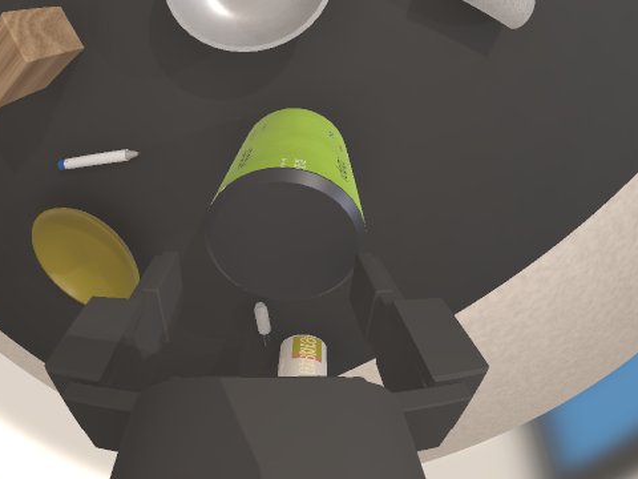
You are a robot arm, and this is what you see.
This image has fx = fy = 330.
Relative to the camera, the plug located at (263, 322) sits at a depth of 322 mm.
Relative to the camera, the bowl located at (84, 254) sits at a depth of 281 mm.
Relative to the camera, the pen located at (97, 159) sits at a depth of 215 mm.
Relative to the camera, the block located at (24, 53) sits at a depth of 114 mm.
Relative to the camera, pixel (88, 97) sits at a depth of 192 mm.
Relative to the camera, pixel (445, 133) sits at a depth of 222 mm.
